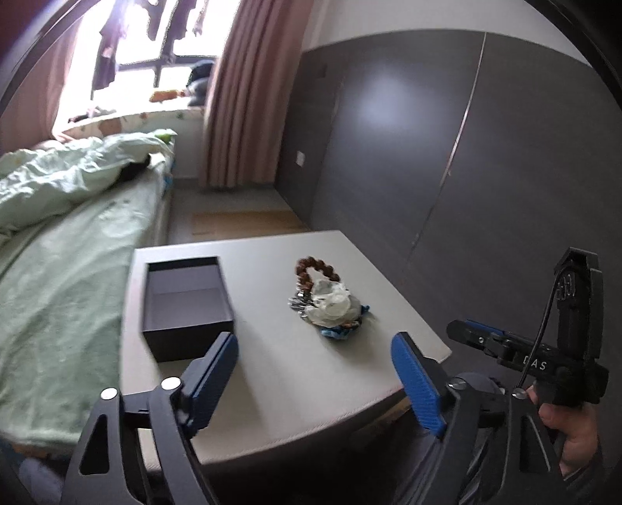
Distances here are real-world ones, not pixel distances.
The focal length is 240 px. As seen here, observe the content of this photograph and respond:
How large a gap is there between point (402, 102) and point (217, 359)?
95.7cm

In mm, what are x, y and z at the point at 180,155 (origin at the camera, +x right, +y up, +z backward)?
(-964, 833, -1413)

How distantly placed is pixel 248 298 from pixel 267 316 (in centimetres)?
4.1

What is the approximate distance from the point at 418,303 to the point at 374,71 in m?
0.98

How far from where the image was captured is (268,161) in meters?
1.67

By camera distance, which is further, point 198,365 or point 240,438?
point 240,438

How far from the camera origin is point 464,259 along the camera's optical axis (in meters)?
0.60

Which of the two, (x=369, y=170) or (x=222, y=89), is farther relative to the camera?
(x=222, y=89)

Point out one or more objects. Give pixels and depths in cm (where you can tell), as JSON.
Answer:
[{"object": "brown bead bracelet", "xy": [319, 266]}, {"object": "small white table", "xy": [296, 381], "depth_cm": 24.8}, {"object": "whitish clear bag", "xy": [332, 305]}, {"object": "dark grey panelled wall", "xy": [444, 155], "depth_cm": 59.9}]

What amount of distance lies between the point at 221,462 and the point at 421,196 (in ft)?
2.71

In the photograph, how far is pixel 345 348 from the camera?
0.30 meters

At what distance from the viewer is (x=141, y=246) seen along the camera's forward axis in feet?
1.36

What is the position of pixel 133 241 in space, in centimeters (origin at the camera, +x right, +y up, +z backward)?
(-36.4, 5.7, -38.3)

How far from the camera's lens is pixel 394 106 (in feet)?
2.35

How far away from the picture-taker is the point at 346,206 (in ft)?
3.56

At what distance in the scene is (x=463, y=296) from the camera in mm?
613

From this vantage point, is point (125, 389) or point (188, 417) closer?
point (188, 417)

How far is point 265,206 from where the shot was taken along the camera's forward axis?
1.59m
